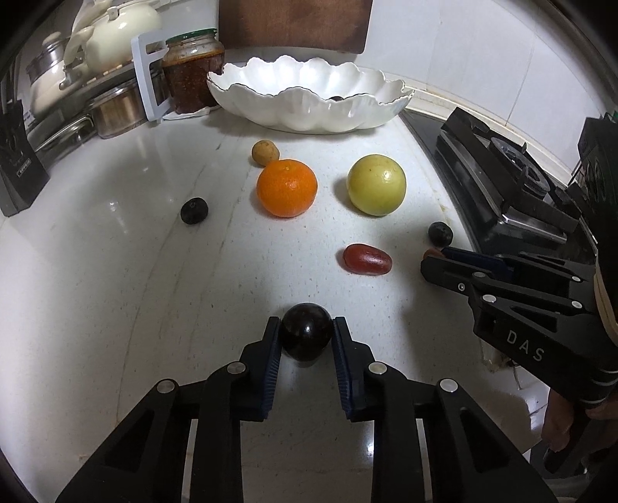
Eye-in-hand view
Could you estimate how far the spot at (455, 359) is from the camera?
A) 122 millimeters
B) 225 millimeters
A
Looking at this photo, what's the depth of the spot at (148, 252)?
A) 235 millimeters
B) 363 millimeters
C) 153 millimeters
C
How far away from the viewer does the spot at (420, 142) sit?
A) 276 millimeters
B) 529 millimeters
A
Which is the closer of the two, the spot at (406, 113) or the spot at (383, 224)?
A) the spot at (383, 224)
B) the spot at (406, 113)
A
